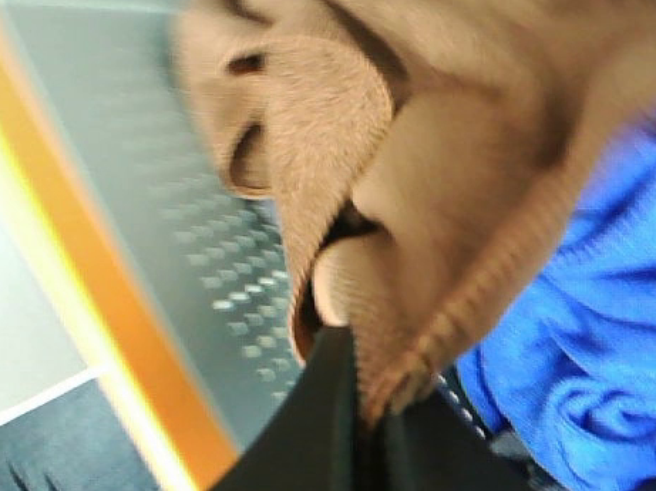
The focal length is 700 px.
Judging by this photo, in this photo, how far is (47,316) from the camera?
1.057ft

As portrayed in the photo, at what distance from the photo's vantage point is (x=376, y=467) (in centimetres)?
9.3

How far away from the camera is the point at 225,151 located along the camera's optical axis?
1.047 ft

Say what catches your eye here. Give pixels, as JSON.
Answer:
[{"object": "brown towel", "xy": [475, 167]}]

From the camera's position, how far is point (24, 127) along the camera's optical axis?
259 mm

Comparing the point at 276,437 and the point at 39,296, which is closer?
the point at 276,437

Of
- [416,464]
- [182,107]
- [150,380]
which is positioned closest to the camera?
[416,464]

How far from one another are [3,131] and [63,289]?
2.39 inches

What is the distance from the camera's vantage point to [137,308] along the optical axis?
254 mm

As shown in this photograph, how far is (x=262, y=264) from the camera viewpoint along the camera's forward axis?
31.7 centimetres

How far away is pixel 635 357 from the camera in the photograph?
0.249 m

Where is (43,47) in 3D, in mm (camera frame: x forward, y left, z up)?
(284, 114, 80)

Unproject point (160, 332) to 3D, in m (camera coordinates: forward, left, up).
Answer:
(0.256, 0.059, -0.030)

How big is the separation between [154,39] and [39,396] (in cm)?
16.9

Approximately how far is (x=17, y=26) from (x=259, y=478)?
25.9 centimetres

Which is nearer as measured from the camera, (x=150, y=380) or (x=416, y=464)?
(x=416, y=464)

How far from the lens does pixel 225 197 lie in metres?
0.322

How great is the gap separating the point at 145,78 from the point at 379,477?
0.268m
